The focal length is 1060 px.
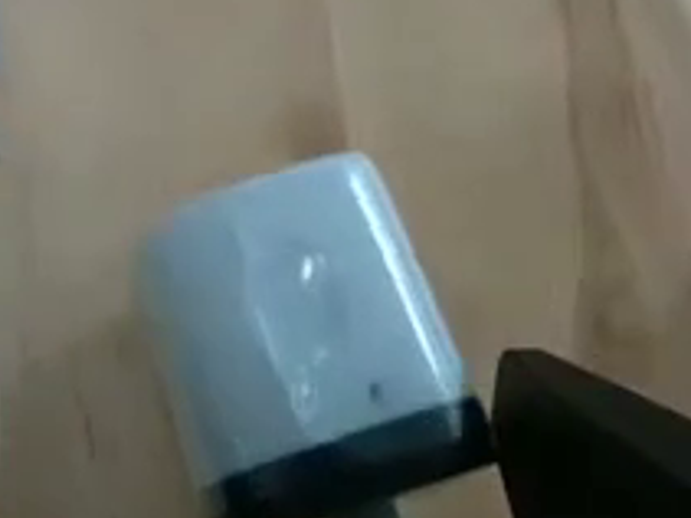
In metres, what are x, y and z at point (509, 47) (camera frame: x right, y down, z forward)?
(0.022, -0.030, 0.156)

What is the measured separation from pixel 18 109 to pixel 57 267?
22mm

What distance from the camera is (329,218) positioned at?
0.377 ft

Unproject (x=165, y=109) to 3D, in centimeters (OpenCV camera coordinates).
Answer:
(-2.4, -2.0, 14.1)

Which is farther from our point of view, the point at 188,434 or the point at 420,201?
the point at 420,201

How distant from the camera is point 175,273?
0.378 feet

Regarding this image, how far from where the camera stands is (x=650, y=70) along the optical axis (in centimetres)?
16.2

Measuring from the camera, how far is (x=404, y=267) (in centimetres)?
11.4

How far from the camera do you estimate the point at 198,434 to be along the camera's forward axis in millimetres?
114

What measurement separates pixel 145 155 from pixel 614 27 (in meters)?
0.072

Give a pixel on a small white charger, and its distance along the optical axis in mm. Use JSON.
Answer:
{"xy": [296, 345], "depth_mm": 111}

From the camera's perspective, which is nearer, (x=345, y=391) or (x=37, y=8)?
(x=345, y=391)

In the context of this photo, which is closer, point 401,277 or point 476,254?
point 401,277

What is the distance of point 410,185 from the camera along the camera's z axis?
0.480 feet

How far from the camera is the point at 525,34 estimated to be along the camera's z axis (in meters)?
0.157

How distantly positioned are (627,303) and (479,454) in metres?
0.050

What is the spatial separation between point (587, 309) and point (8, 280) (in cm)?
7.6

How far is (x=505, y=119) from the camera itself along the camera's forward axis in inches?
6.03
